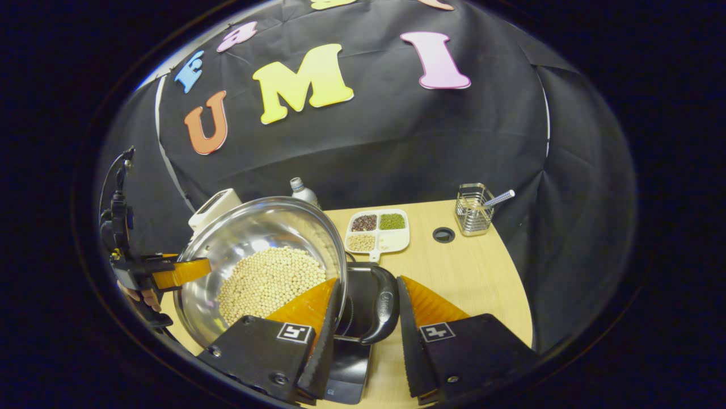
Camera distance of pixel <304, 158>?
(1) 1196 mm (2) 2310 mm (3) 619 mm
(3)
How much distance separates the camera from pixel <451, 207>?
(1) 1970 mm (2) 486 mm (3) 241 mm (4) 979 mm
(2)
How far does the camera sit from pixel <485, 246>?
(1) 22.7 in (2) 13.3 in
(2)
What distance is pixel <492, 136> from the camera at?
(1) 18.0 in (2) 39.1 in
(1)
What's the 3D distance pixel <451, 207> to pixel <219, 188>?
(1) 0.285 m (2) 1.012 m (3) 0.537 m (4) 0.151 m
(2)
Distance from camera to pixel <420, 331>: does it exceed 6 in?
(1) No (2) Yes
(1)
